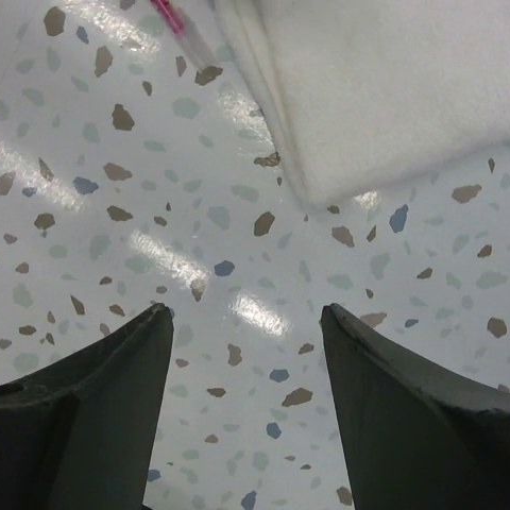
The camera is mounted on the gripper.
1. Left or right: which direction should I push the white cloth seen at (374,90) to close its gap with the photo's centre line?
Left.
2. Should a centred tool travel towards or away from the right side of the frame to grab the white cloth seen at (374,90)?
Towards.
